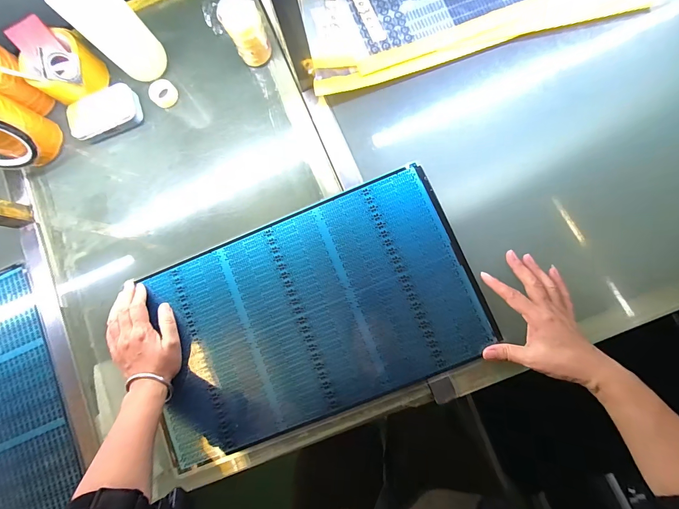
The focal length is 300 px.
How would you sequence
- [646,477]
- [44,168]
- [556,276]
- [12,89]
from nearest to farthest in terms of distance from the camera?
[646,477], [556,276], [12,89], [44,168]

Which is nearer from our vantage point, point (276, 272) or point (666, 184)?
point (276, 272)

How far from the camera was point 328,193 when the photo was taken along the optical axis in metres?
0.444

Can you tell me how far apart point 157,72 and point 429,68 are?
0.432 meters

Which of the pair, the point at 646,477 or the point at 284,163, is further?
the point at 284,163

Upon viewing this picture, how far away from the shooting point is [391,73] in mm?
440

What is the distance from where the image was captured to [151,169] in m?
0.474

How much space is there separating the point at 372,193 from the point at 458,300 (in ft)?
0.626

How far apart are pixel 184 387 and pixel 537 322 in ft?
1.576

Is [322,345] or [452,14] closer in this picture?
[322,345]

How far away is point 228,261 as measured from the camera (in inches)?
17.42

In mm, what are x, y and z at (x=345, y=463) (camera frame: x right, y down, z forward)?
(14, 521, 740)

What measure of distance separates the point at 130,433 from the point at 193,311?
0.518 feet

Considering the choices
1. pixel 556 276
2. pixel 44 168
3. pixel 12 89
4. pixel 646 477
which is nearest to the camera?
pixel 646 477

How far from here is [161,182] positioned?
47.0cm

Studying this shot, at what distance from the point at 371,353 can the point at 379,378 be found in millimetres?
35

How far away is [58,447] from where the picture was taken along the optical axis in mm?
446

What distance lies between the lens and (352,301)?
0.418 meters

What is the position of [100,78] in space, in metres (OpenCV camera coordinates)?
(-0.386, -0.283, 0.480)

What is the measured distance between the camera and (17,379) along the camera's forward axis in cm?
46.0

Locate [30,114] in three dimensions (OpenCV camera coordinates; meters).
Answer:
(-0.470, -0.213, 0.453)

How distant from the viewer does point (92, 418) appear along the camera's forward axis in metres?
0.441

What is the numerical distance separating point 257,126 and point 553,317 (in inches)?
19.12
